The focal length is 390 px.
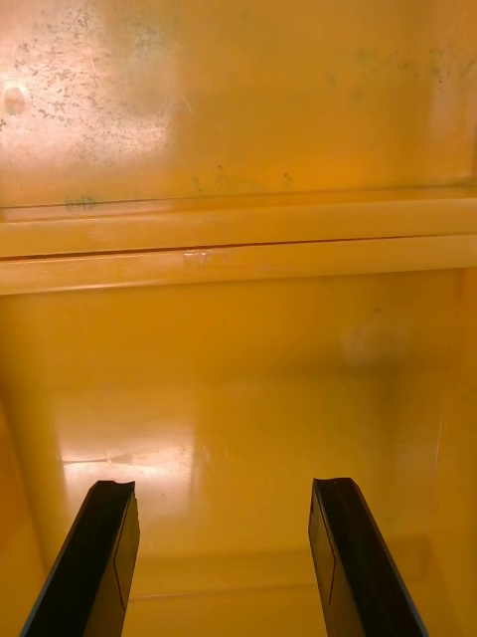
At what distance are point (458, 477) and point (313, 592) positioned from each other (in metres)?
0.15

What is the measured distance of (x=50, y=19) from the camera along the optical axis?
0.645ft

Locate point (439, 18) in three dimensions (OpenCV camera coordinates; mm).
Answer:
(110, -151, 201)

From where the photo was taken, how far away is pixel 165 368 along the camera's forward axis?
0.25 m

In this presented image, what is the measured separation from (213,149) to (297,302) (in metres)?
0.10

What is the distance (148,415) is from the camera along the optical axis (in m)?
0.27

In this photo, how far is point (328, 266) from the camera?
17.1 centimetres

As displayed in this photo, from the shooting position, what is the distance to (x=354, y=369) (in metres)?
0.26

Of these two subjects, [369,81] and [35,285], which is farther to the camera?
[369,81]

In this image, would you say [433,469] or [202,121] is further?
[433,469]

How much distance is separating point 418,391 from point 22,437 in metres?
0.27

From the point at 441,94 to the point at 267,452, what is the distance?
0.803 ft

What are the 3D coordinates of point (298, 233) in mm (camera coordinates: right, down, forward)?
(30, -32, 167)

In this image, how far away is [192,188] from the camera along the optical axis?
0.730ft

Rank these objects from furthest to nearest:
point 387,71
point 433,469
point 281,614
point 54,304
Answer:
point 281,614 > point 433,469 > point 54,304 > point 387,71

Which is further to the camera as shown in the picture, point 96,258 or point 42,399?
point 42,399

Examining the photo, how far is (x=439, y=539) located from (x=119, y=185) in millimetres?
337

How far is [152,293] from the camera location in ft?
0.79

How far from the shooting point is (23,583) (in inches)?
10.95

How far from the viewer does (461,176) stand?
0.22 metres

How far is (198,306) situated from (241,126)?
0.11 meters

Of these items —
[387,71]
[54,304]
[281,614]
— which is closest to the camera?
[387,71]

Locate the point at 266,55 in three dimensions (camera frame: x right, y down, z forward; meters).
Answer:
(0.020, -0.134, 0.204)
